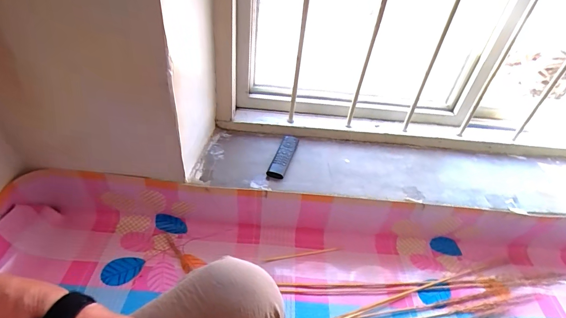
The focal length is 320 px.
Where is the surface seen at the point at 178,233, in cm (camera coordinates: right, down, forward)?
(-26.8, 19.2, 82.7)

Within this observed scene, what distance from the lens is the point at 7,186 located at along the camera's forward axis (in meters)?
0.697

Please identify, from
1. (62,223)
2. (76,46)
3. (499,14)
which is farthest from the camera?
(62,223)

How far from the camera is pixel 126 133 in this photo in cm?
71.3

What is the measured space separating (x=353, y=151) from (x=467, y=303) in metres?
0.443

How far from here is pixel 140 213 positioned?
82.6cm

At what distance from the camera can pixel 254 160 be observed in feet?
2.729

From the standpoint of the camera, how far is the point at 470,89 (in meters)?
0.865

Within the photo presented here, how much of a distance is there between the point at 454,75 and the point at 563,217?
426 millimetres

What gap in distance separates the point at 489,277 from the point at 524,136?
404 mm

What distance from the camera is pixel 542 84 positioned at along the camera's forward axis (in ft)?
2.621

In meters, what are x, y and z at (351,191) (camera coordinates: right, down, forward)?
(0.165, 0.079, 0.770)

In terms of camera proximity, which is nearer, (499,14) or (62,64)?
(62,64)

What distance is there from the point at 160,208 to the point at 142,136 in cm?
20.2

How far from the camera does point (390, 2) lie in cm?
65.9

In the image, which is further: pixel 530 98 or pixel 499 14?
pixel 530 98

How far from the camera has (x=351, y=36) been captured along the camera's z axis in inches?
30.92

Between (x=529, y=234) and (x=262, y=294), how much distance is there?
0.820 meters

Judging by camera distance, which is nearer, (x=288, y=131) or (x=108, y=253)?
(x=108, y=253)

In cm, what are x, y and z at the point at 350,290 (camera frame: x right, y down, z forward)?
(15.6, 30.3, 74.1)

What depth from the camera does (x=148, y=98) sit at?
2.071ft

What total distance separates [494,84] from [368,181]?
1.398 ft

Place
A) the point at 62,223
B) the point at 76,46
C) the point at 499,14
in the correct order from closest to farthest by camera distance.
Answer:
the point at 76,46, the point at 499,14, the point at 62,223
